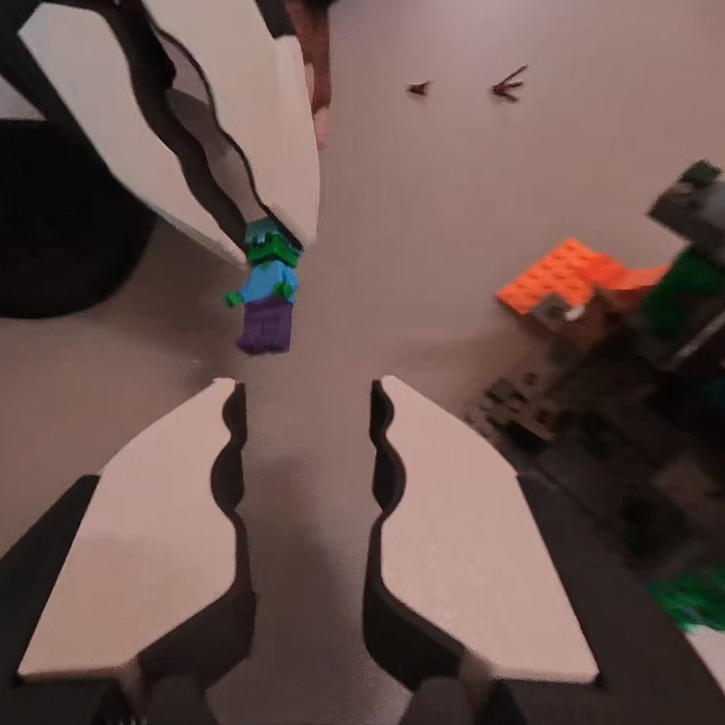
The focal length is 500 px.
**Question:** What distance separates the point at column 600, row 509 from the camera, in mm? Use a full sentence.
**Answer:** Along the camera's viewing axis, the point at column 600, row 509 is 191mm out.

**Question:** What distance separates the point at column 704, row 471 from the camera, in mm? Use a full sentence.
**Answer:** Along the camera's viewing axis, the point at column 704, row 471 is 195mm out.

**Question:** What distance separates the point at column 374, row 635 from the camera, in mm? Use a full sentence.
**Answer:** Along the camera's viewing axis, the point at column 374, row 635 is 72mm out.

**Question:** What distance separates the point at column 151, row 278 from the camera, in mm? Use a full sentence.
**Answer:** Along the camera's viewing axis, the point at column 151, row 278 is 257mm out.

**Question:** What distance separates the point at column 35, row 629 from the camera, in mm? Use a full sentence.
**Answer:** Along the camera's viewing axis, the point at column 35, row 629 is 59mm out.

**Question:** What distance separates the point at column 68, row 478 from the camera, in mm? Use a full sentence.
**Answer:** Along the camera's viewing axis, the point at column 68, row 478 is 203mm out.

